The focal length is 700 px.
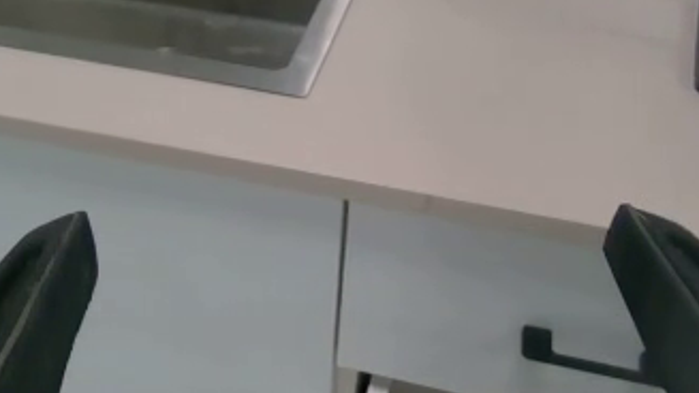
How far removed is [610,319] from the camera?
439 mm

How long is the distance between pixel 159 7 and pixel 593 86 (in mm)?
527

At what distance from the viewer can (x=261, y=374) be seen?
587 millimetres

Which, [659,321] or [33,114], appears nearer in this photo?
[659,321]

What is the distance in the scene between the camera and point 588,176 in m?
0.387

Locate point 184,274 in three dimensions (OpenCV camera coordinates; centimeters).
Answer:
(-12.0, 5.6, 49.2)

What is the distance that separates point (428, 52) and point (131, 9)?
46.1 centimetres

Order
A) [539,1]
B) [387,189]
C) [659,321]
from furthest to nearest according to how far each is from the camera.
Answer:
[539,1] > [387,189] > [659,321]

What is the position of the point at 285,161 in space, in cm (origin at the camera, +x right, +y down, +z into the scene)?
(-3.6, -1.8, 37.6)

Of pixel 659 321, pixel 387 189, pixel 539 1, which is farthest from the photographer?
pixel 539 1

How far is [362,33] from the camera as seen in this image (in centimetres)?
47.3

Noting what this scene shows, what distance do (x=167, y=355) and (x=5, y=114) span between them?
0.924 ft

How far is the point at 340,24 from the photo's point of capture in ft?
1.573

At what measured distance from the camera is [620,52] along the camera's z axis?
1.590 ft

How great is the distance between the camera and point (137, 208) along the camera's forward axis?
17.48 inches

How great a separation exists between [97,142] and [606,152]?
0.286 meters

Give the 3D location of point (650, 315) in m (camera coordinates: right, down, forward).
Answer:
(0.049, 0.020, 0.115)

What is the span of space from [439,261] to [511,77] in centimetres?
12.4

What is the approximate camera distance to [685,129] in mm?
427

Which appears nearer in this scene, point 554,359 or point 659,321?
point 659,321

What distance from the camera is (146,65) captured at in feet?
1.422

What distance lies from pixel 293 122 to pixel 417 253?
10.8cm
